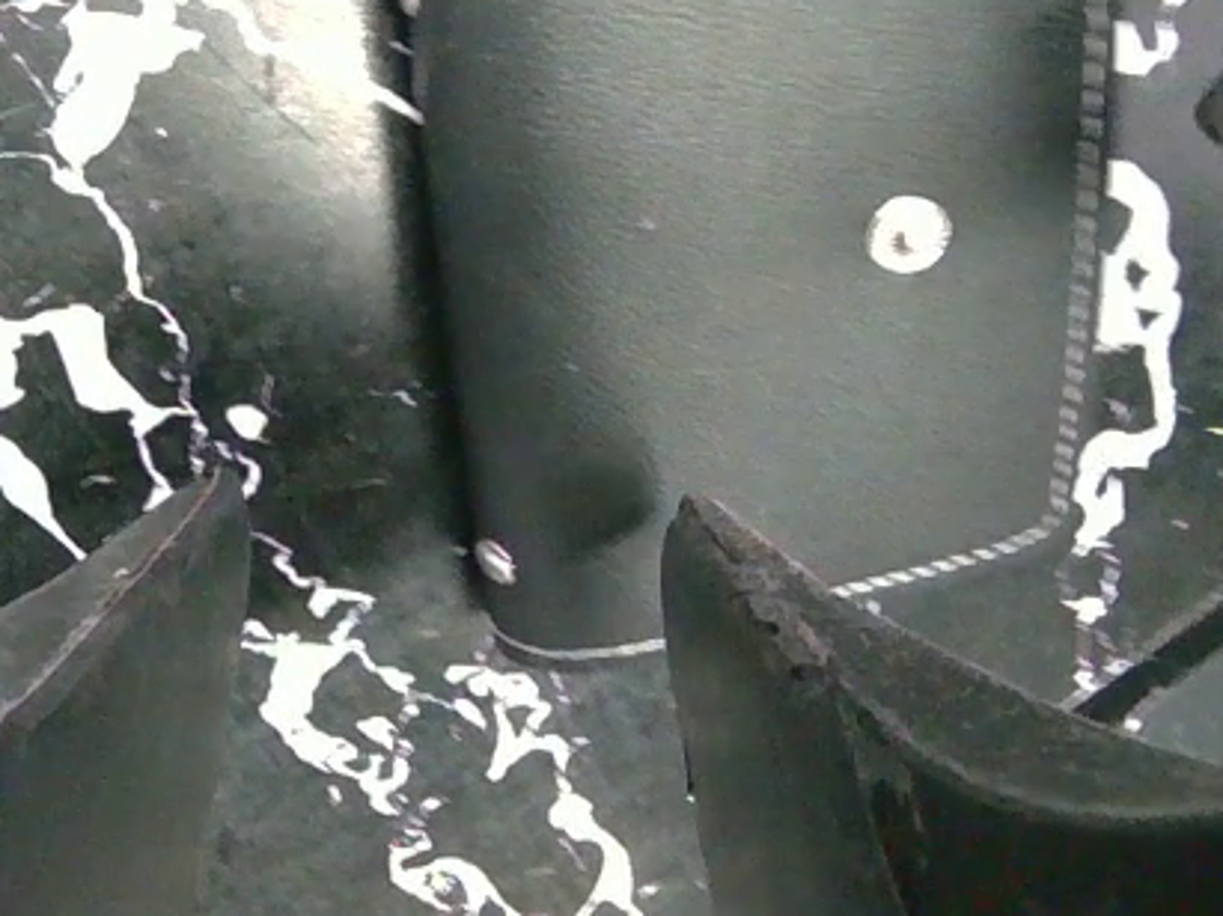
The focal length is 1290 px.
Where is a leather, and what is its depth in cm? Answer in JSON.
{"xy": [763, 22], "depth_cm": 13.9}
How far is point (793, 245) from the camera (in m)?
0.153
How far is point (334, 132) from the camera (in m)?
0.148
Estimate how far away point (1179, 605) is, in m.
0.247
